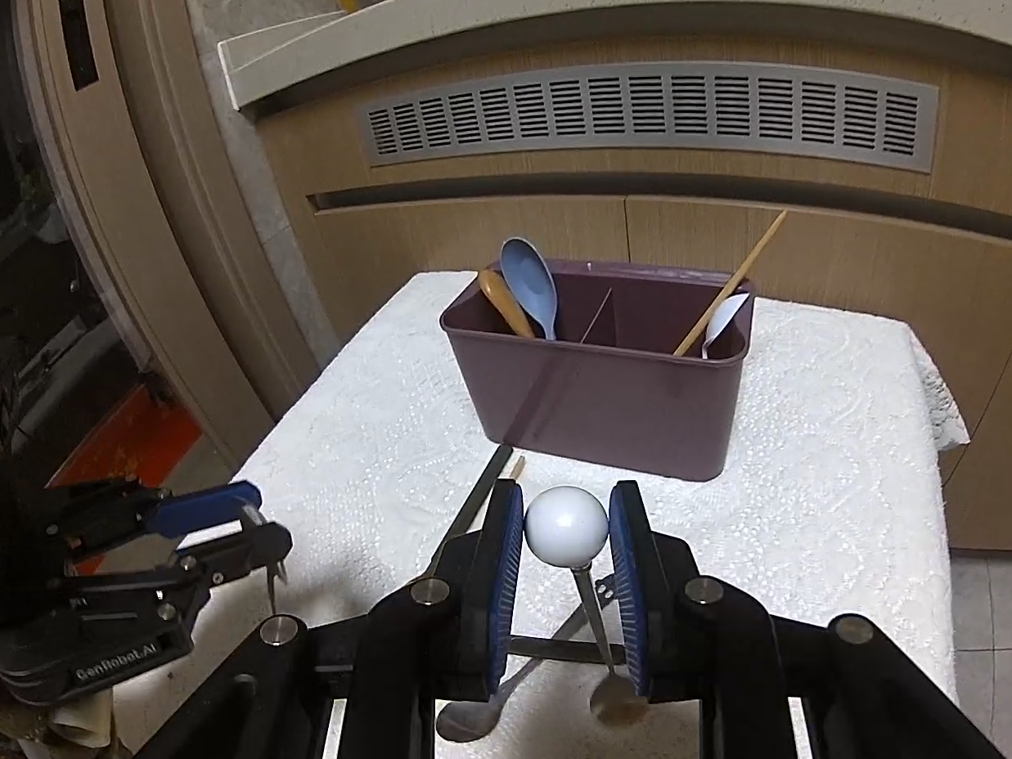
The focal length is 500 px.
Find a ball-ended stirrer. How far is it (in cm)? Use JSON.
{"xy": [565, 528], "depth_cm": 11.0}
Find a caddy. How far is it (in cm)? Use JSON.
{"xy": [609, 397], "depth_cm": 29.1}
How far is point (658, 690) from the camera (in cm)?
6.1
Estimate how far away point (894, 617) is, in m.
0.210
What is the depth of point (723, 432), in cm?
28.5
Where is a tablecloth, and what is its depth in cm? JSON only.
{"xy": [813, 463], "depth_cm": 30.8}
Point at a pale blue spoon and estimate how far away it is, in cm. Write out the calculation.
Position in the image: (531, 287)
Opposite edges: (506, 240), (556, 328)
Size in the image = √((556 − 506)² + (328 − 240)²) = 101 px
True size ≈ 7.0 cm
Depth = focal length × true size ÷ size in the image = 500 × 7.0 ÷ 101 = 34.7 cm
